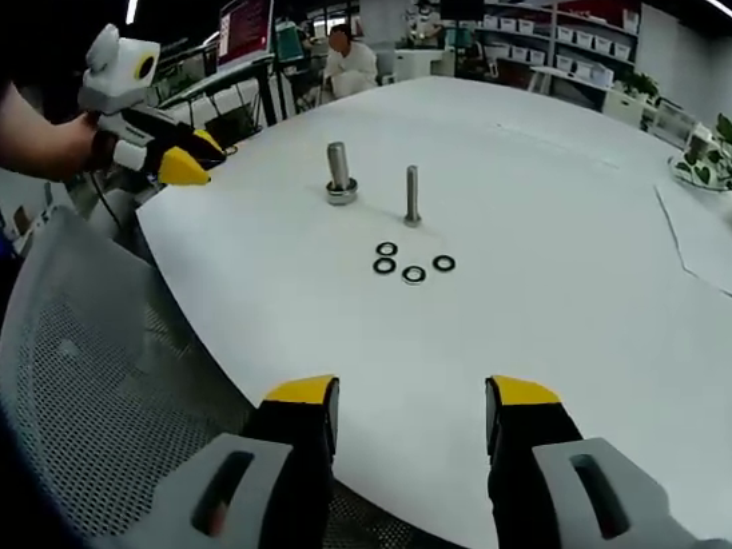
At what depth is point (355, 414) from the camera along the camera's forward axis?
0.156m

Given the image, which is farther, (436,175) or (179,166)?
(436,175)

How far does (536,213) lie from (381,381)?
0.779 ft

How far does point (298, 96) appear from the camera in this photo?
2.045 m

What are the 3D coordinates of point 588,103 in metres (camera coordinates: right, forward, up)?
(3.011, 2.427, 2.358)

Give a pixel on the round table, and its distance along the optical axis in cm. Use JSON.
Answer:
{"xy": [583, 285], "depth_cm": 18.9}

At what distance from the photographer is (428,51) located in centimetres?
261.3

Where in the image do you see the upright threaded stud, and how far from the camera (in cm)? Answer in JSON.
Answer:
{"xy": [413, 193], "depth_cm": 24.5}

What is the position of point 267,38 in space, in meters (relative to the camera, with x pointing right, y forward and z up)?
(-0.269, 0.482, 0.571)

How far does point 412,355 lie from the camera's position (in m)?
0.178

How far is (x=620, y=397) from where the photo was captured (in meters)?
0.120

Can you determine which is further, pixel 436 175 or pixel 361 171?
pixel 361 171

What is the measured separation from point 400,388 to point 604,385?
0.472 ft

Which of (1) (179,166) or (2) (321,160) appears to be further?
(2) (321,160)

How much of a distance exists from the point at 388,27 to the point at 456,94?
14.599 feet

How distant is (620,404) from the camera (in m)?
0.117

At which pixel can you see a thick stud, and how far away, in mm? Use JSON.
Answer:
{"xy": [339, 172], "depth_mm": 286}

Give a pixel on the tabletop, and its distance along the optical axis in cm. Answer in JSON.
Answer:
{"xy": [583, 258], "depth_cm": 20.8}

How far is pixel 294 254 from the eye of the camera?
0.855 feet

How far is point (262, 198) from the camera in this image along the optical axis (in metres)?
0.346

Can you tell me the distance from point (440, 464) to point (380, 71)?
284.6 cm
